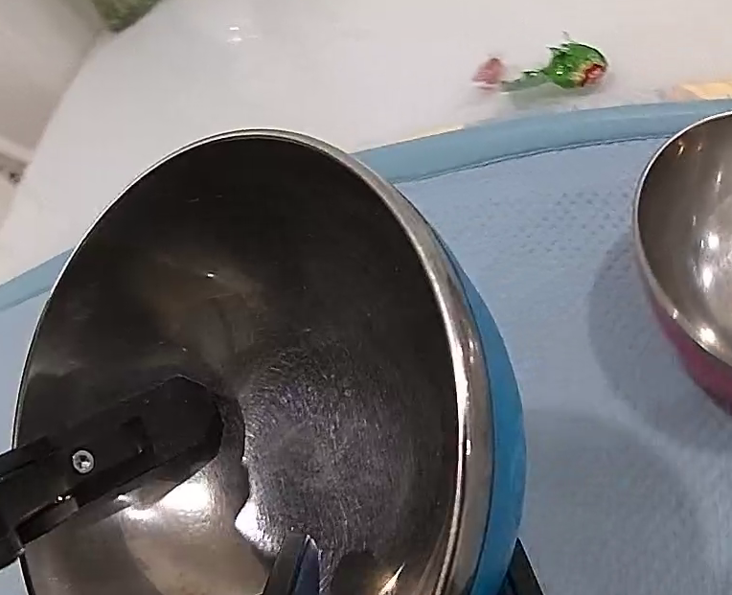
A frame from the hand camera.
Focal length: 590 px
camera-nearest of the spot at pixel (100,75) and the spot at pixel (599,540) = The spot at pixel (599,540)
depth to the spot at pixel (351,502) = 12.9 centimeters
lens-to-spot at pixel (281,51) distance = 48.1 centimeters
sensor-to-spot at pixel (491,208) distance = 28.4 centimeters
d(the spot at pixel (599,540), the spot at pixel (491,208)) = 16.3 centimeters
